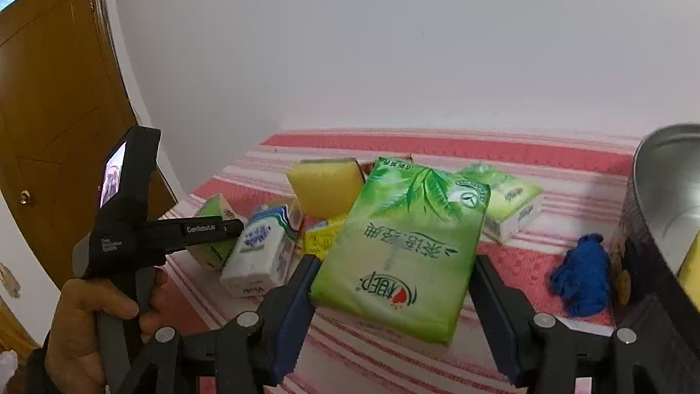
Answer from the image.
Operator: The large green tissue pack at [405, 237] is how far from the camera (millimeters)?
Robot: Approximately 107 millimeters
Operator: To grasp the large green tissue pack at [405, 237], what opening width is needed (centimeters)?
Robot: Approximately 5.0 centimeters
